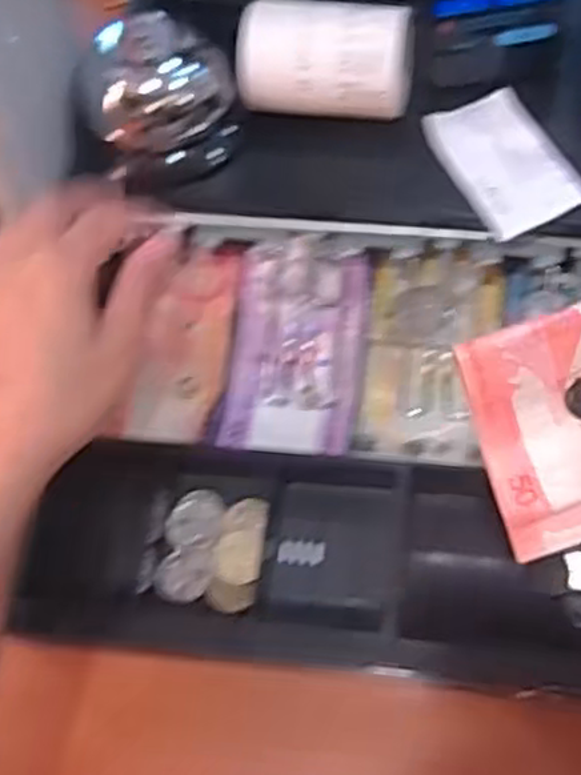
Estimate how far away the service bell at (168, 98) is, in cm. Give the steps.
Edges: (159, 9), (159, 184)
Real span ≈ 9.5 cm
Span in pixels = 184 - 9 = 175 px
Focal length ≈ 900 px
Depth = focal length × real span / span in pixels = 900 × 9.5 / 175 = 48.9 cm
